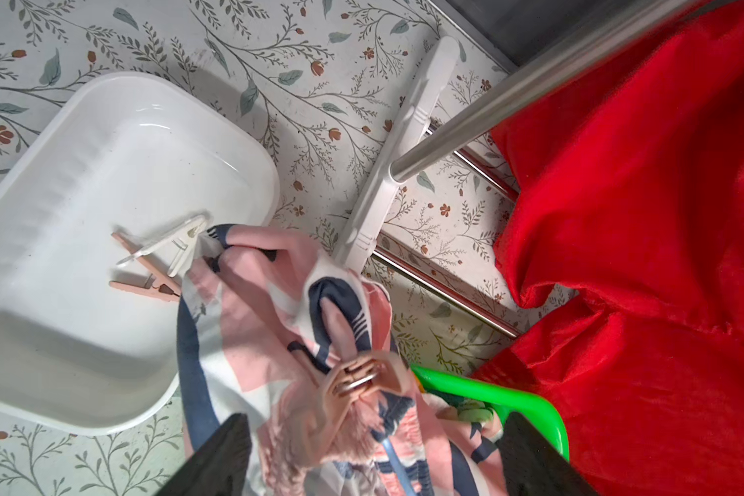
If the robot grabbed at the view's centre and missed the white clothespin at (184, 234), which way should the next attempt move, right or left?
left
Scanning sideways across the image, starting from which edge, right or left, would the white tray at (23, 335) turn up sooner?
left
